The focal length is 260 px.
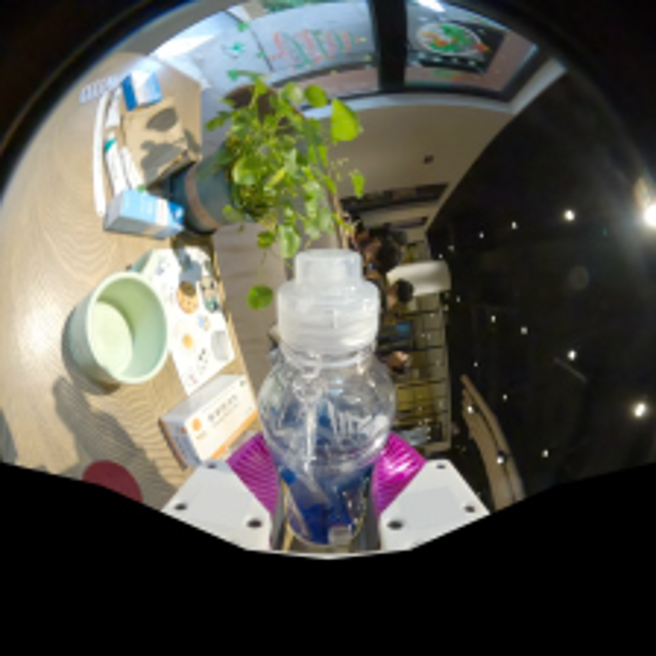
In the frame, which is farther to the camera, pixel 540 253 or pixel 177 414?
pixel 540 253

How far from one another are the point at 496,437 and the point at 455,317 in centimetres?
276.8

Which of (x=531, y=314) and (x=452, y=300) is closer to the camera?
(x=531, y=314)

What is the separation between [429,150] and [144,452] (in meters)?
2.750

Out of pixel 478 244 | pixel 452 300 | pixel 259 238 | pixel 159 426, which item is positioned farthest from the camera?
pixel 452 300

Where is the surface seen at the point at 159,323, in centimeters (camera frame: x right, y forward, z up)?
(-17.3, 21.8, 0.3)

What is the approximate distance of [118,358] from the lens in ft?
0.669

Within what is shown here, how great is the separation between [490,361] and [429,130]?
12.458ft

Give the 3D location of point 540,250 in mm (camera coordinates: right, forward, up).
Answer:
(2296, 1949, 830)

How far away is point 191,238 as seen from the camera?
363mm

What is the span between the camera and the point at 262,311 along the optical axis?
1.049 meters

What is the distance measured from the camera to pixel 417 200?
12.511 ft

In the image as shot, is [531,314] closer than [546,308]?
No

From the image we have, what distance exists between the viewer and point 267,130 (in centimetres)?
26.1

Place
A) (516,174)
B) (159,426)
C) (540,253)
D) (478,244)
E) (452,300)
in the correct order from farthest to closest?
(452,300) → (478,244) → (540,253) → (516,174) → (159,426)

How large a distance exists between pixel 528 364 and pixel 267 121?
3680 mm

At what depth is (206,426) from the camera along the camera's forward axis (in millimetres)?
277

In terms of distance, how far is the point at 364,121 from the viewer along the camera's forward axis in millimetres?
1371

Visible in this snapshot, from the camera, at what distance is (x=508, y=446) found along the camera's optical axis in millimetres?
3018

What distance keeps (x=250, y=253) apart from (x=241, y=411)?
0.816m

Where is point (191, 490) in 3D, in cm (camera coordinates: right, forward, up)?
(-5.1, 6.8, -6.0)

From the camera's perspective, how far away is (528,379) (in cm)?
259.8

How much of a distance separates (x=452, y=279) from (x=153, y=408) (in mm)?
5428
